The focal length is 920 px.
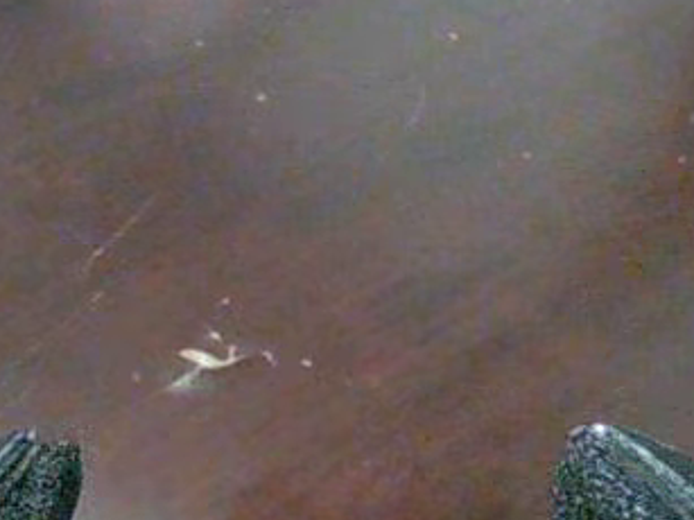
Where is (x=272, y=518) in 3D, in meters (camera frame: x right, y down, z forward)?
(-0.017, 0.059, 0.207)

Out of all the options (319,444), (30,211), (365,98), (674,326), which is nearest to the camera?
(319,444)

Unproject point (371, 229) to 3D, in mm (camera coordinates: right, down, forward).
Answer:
(7, -9, 275)

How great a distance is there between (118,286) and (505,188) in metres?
0.118

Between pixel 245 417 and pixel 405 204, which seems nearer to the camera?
pixel 245 417

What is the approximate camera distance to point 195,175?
0.293 meters

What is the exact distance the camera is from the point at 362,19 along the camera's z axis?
35.2 cm

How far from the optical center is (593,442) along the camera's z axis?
0.105m

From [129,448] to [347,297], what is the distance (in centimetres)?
7.3

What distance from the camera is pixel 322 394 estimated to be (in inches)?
9.16

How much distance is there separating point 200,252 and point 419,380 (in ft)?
0.251

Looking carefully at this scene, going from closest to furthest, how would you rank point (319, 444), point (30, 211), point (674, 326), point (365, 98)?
point (319, 444) → point (674, 326) → point (30, 211) → point (365, 98)

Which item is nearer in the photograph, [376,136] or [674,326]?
[674,326]

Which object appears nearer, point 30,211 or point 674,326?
point 674,326

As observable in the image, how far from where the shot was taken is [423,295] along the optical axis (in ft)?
0.842

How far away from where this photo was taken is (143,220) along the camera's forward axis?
279 millimetres

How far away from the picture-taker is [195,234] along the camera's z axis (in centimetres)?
27.4

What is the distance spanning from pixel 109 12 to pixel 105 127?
73 mm

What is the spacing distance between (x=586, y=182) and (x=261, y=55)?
123 mm

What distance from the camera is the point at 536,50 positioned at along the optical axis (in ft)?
1.102

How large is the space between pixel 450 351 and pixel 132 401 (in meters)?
0.083

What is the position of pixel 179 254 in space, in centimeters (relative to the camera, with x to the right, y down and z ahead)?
(-4.9, -0.2, 26.8)

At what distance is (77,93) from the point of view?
0.324 meters
